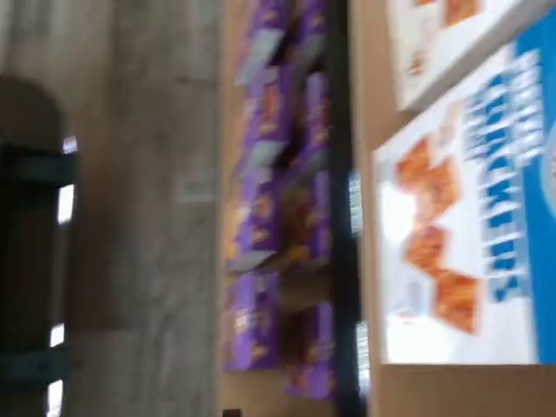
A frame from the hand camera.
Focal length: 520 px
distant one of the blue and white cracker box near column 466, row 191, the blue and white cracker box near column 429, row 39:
blue and white cracker box near column 429, row 39
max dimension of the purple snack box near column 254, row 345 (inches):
5.4
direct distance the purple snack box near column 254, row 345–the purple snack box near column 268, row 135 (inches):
13.0
